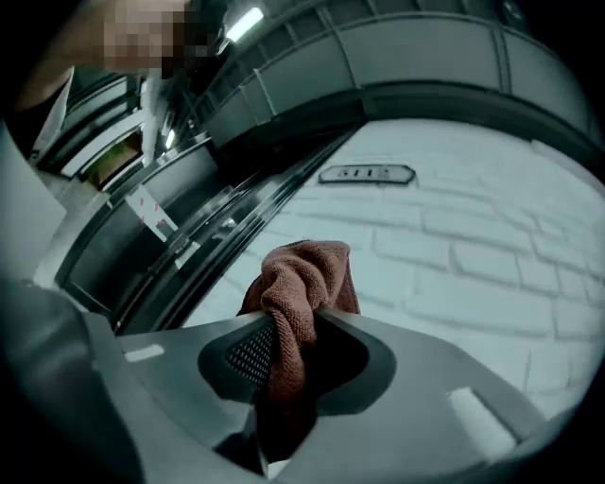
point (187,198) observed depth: 153.0cm
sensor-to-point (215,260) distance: 25.1cm
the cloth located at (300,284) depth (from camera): 10.5cm
